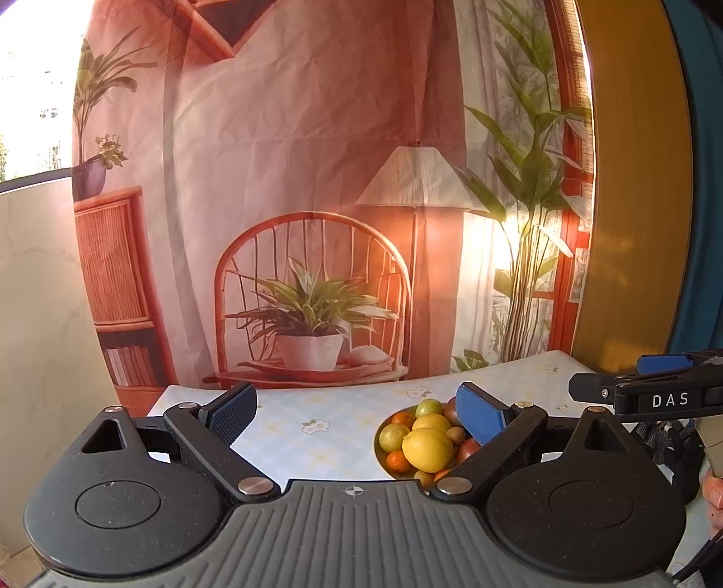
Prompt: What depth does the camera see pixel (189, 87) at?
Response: 49.1cm

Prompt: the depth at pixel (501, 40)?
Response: 52.2cm

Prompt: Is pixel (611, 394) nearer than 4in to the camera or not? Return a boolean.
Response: False

